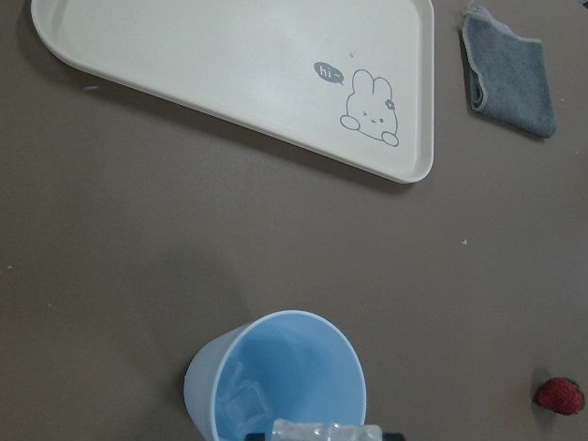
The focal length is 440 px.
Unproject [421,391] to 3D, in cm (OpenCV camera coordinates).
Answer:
(9.5, 12.8, 32.4)

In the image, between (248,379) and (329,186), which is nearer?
(248,379)

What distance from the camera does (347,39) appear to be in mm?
375

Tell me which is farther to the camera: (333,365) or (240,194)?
(240,194)

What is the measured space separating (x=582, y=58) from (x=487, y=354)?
451mm

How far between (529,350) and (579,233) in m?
0.17

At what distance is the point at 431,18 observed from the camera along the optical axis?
16.77 inches

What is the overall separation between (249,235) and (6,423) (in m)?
0.16

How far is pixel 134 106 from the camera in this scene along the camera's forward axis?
274mm

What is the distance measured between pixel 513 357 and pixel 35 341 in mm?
365

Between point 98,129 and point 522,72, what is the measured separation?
44.3 centimetres

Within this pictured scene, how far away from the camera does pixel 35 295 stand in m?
0.22

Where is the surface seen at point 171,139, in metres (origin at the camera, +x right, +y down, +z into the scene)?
(-0.078, -0.052, 0.280)

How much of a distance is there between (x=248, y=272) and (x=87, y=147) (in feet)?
0.40

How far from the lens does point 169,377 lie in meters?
0.24

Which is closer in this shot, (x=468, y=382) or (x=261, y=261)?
(x=261, y=261)

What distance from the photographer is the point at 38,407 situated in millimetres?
213

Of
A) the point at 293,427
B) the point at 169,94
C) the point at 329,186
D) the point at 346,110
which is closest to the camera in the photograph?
the point at 293,427

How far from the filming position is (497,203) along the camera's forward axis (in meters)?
0.42

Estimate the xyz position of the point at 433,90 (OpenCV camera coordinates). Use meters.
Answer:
(0.129, -0.120, 0.402)

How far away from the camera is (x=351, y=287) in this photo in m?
0.32

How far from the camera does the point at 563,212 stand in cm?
46.9

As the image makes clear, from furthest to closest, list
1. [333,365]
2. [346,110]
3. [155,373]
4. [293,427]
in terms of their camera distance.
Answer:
1. [346,110]
2. [155,373]
3. [333,365]
4. [293,427]
